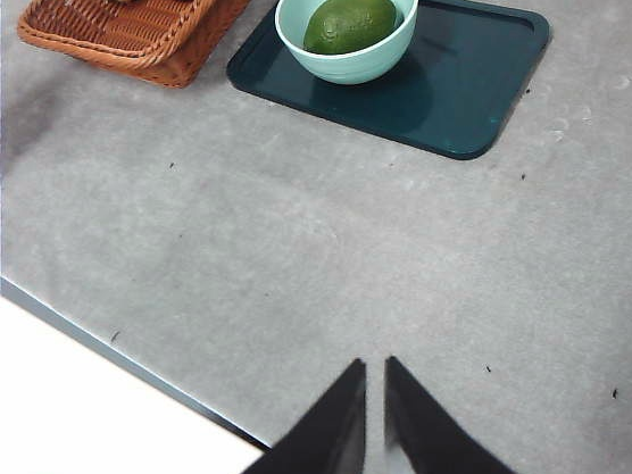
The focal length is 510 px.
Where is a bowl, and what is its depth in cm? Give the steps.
Position in the image: (359, 66)
Edges: (277, 32), (413, 32)
Span in pixels = 413 - 277 = 136 px
True span ≈ 10.9 cm
Depth = focal length · true span / span in pixels = 510 · 10.9 / 136 = 40.9 cm
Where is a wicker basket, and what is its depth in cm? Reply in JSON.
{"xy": [155, 21], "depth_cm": 54.0}
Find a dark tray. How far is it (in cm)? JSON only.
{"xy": [443, 102], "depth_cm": 43.3}
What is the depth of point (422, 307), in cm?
35.7
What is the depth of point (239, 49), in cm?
50.3
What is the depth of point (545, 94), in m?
0.425
